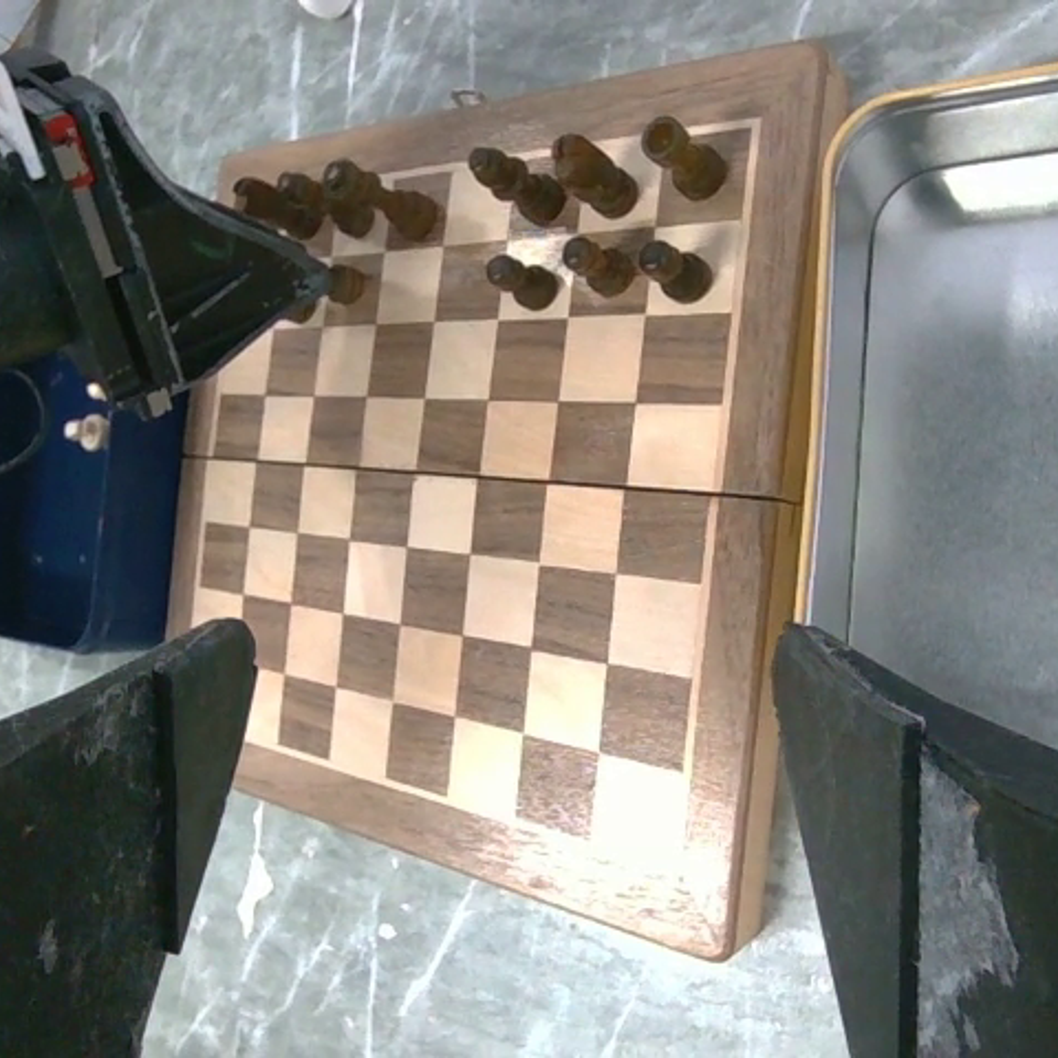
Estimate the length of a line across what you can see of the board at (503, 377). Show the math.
True span ≈ 28.4 cm
Opposite edges: (455, 868), (531, 98)
Span in the image = √((531 - 455)² + (868 - 98)²) = 774 px
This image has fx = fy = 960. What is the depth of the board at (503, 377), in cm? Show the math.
Depth = focal length · true span / span in the image = 960 · 28.4 / 774 = 35.2 cm
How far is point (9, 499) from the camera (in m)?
0.559
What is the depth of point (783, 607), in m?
0.296
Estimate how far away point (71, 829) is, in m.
0.096
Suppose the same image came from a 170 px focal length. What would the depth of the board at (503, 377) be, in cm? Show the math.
Depth = focal length · true span / span in the image = 170 · 28.4 / 774 = 6.2 cm
